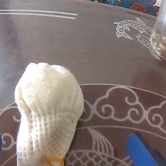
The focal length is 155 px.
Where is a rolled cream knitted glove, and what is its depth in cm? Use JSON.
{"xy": [48, 114], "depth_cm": 11.2}
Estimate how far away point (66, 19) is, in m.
0.25
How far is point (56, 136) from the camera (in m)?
0.11
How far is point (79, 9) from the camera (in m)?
0.27
